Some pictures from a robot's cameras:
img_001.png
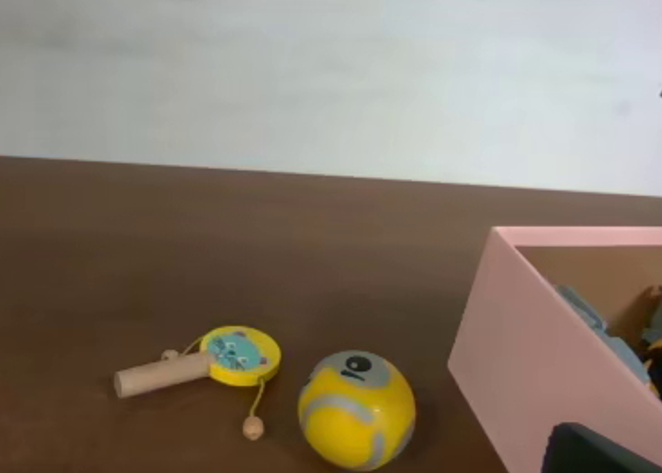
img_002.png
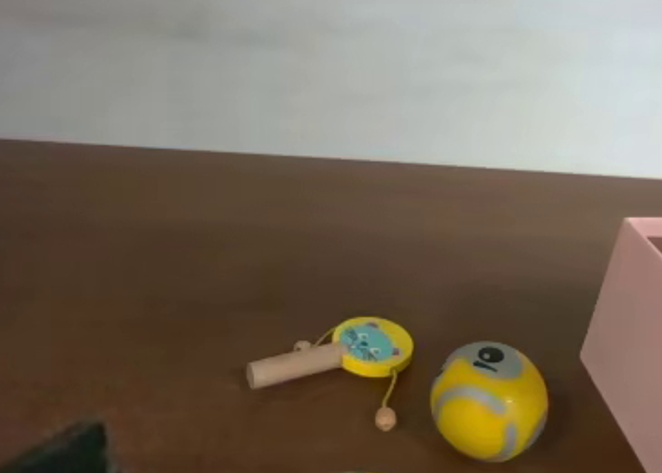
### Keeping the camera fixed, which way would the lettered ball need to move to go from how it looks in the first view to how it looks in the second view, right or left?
right

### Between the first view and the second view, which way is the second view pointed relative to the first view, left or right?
left

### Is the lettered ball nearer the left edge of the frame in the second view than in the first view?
no

